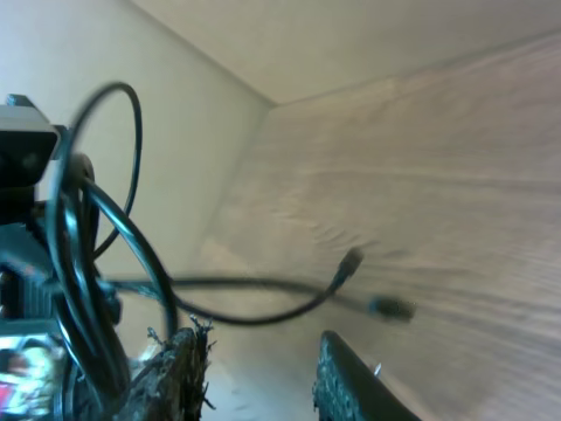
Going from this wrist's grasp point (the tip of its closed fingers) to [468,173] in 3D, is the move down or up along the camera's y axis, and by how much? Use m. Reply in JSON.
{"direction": "up", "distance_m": 0.073}

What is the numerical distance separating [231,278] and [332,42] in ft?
1.54

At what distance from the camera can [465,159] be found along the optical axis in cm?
41.1

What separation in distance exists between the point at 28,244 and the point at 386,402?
21.2cm

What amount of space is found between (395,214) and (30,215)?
14.71 inches

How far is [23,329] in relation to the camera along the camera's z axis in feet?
0.68

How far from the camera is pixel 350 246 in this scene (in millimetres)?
506

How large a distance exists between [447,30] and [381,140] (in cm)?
15.7

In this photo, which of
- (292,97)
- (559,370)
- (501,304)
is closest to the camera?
(559,370)

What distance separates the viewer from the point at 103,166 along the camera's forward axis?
2.884 feet

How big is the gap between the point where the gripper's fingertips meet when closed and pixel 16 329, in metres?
0.18

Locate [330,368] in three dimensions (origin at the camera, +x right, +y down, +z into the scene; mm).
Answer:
(11, 34, 83)

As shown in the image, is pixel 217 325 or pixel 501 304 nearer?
pixel 501 304

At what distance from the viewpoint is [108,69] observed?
838 millimetres

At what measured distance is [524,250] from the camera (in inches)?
12.62

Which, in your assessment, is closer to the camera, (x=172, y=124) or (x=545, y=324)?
(x=545, y=324)

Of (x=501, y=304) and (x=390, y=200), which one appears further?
(x=390, y=200)

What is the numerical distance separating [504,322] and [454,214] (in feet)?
0.39

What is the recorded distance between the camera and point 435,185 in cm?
43.1

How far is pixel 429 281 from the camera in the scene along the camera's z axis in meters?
0.38

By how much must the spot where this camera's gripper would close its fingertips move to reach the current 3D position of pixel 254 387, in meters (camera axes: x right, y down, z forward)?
(-0.034, 0.220, 0.450)

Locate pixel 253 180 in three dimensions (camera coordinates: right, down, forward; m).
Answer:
(-0.065, -0.070, 0.896)

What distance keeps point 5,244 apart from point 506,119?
0.44 m

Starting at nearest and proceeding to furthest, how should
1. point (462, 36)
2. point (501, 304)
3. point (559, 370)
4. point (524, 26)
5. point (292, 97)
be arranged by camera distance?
point (559, 370)
point (501, 304)
point (524, 26)
point (462, 36)
point (292, 97)

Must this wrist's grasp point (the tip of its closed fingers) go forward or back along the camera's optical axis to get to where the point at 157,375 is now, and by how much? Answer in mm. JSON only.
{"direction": "back", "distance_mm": 29}

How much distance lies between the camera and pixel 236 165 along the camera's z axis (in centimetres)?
101.7

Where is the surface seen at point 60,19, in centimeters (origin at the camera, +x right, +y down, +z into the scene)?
(-46.6, -40.4, 77.7)
